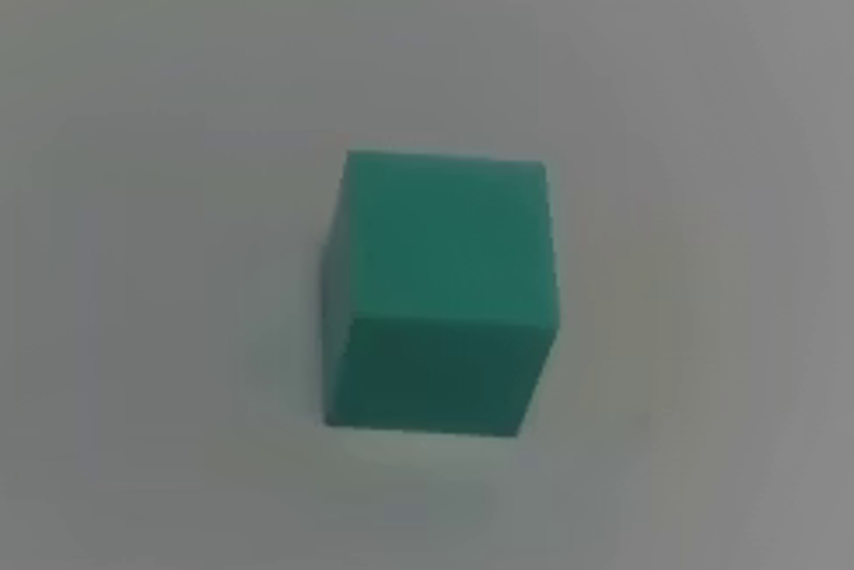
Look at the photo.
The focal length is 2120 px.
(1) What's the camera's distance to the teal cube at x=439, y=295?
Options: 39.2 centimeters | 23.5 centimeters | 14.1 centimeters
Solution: 39.2 centimeters
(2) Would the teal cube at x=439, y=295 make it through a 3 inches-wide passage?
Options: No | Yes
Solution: Yes
